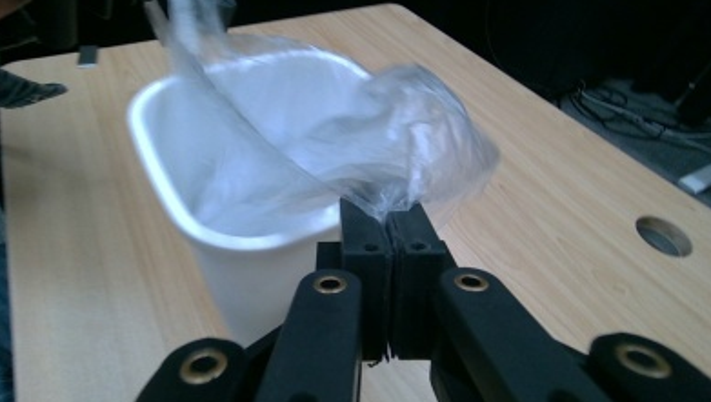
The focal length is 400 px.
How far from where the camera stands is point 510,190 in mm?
407

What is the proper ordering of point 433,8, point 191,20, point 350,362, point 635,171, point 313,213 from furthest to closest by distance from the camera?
point 433,8 → point 635,171 → point 191,20 → point 313,213 → point 350,362

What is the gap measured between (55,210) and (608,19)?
1884 mm

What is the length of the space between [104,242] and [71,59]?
12.22 inches

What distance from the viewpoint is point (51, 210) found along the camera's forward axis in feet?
1.066

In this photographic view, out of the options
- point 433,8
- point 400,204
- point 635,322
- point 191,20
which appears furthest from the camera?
point 433,8

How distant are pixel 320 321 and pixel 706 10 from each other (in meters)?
2.273

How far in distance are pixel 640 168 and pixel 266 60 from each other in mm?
446

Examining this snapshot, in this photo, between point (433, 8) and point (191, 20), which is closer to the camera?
point (191, 20)

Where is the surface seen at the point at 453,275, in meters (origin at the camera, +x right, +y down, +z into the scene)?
(0.018, 0.014, 0.074)

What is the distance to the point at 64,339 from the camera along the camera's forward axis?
258mm

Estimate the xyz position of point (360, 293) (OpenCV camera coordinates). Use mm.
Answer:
(1, 16, 69)

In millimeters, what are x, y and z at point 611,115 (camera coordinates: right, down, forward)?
(1144, -383, 1785)

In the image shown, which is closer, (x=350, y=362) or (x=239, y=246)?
(x=350, y=362)

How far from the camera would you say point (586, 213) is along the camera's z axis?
15.62 inches

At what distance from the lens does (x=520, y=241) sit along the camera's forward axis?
0.363 metres

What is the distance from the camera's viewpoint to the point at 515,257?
0.350 m

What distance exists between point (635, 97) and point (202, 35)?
7.364 ft

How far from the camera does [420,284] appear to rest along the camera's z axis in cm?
8.1

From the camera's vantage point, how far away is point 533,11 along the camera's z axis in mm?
1485

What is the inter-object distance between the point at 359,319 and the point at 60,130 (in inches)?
17.90

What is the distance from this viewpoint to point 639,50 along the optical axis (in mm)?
1897

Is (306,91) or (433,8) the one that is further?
(433,8)
